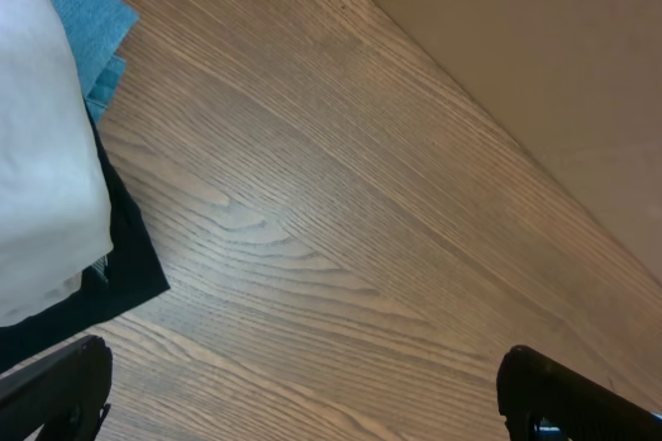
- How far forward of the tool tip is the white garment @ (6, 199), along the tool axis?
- Roughly 0.106 m.
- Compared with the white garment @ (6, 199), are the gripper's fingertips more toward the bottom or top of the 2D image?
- Bottom.
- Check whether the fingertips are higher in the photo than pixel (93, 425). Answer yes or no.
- Yes.
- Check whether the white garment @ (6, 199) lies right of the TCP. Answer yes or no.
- No.
